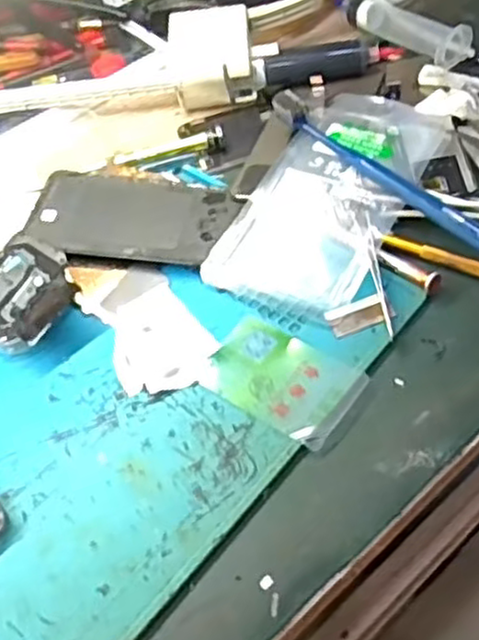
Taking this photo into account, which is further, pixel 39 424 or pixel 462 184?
pixel 462 184

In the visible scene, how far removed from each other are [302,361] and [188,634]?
6.01 inches

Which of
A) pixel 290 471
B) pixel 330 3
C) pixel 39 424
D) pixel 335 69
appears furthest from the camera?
pixel 330 3

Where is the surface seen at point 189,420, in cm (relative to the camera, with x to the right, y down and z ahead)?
(-2.6, 5.5, 39.9)

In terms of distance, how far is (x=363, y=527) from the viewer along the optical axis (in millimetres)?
347

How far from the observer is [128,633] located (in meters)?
0.335

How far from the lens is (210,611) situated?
0.336 meters

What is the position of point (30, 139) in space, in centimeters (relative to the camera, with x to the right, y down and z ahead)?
(-15.8, -13.8, 56.8)

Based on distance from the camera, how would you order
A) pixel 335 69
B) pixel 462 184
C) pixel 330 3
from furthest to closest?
pixel 330 3 → pixel 335 69 → pixel 462 184

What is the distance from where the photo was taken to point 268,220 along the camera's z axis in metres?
0.464

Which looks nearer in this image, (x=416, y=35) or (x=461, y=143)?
(x=461, y=143)

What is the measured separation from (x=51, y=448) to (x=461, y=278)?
253 millimetres

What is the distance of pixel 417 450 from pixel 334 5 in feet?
1.366

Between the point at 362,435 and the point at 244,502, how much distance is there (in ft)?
0.232

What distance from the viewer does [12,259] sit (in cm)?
46.4

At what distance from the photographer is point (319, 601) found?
0.337 meters

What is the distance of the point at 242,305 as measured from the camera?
0.442m

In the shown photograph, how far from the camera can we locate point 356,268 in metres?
0.429

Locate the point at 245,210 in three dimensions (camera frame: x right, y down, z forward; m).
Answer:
(0.004, -0.071, 0.470)

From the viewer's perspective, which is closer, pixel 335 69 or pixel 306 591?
pixel 306 591

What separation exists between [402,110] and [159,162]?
17.9 cm

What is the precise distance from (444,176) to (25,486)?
31.4 centimetres

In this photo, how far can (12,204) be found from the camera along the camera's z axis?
1.756 feet
